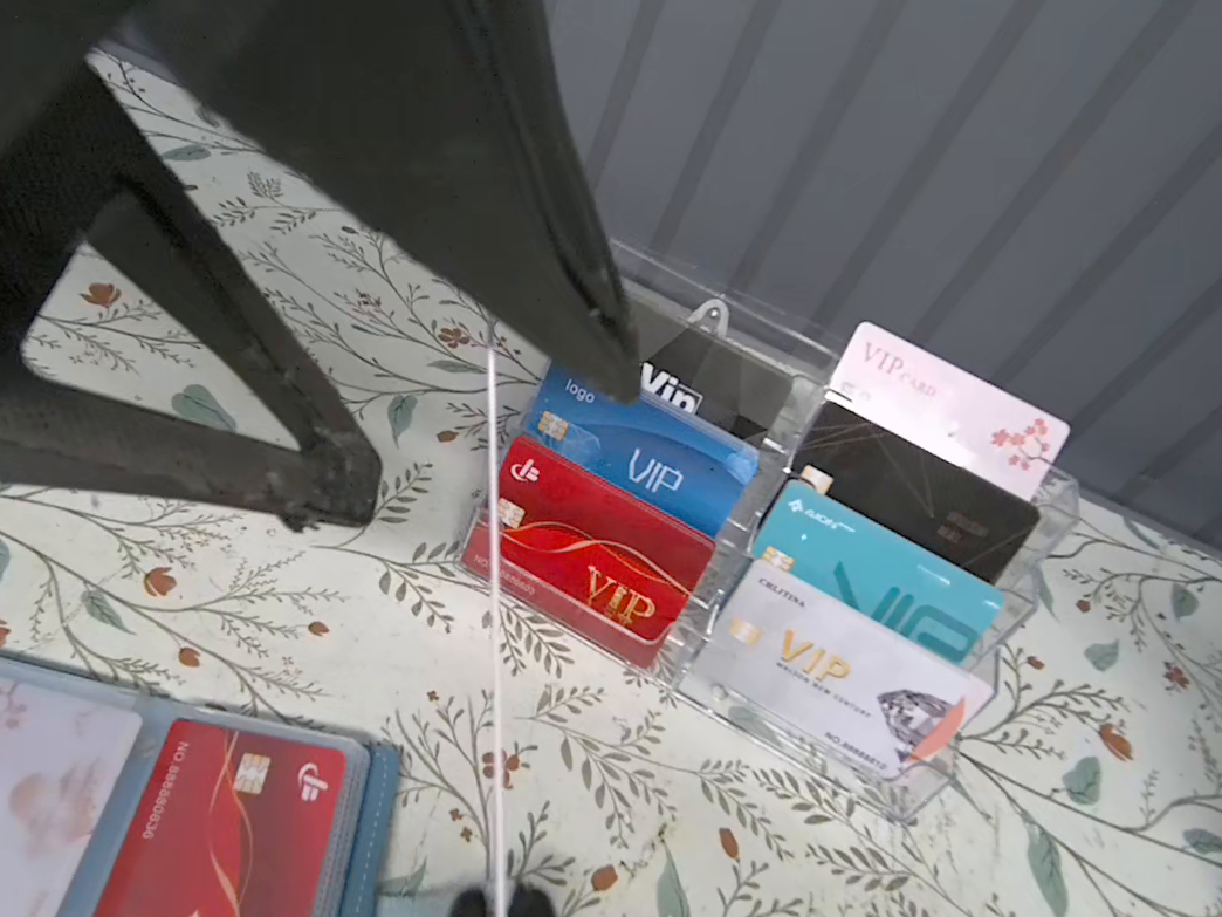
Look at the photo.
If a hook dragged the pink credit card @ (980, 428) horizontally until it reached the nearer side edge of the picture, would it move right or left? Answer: Right
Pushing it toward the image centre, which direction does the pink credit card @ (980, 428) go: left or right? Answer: Left
